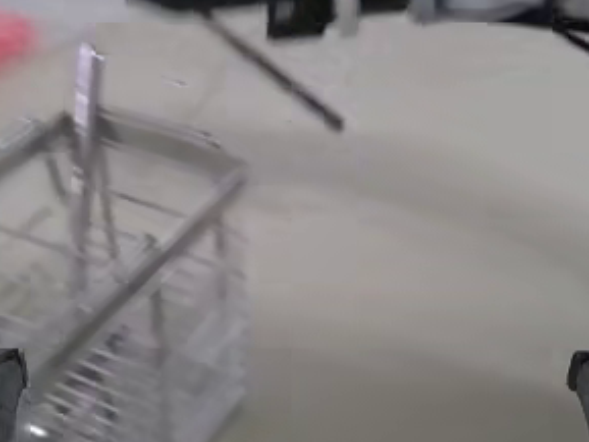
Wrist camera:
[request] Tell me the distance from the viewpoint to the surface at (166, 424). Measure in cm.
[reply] The camera is 31.2 cm from the surface at (166, 424).
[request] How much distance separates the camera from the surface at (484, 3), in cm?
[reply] It's roughly 35.5 cm from the lens.
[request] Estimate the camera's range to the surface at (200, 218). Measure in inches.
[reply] It's 10.3 in away.
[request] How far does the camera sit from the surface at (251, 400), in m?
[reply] 0.378 m from the camera.
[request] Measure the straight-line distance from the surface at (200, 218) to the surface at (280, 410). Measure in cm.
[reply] My estimate is 14.5 cm.
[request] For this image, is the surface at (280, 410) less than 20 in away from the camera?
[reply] yes
